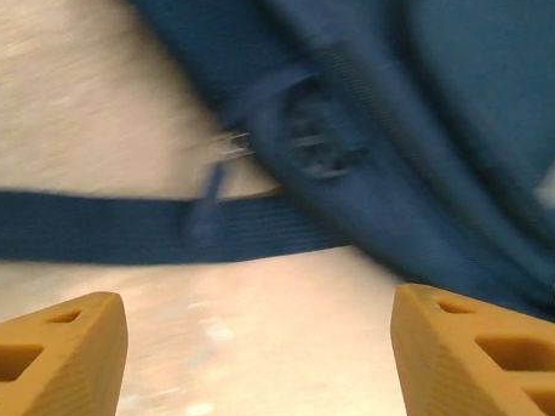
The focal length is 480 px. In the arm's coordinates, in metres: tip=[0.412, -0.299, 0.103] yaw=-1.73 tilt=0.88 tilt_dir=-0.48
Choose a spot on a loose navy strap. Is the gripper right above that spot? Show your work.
Loose navy strap: at (85, 223)
Spot straight below the gripper: (175, 316)
Gap right in the picture ≈ -0.034 m
Gap up in the picture ≈ 0.030 m
Picture right, in the arm's axes = (cos(yaw), sin(yaw)) = (cos(-1.73), sin(-1.73)) = (-0.159, -0.987)
Picture up, in the arm's axes = (-sin(yaw), cos(yaw)) = (0.987, -0.159)
Move = gap right × picture right + gap up × picture up = -0.034 × (-0.159, -0.987) + 0.030 × (0.987, -0.159) = (0.035, 0.029) m
New position = tip + move = (0.412, -0.299) + (0.035, 0.029) = (0.447, -0.270) m
Distance to move = √(0.035² + 0.029²) = 0.045 m
Lined up (within 0.02 m)? 0.045 ≥ 0.02, so no
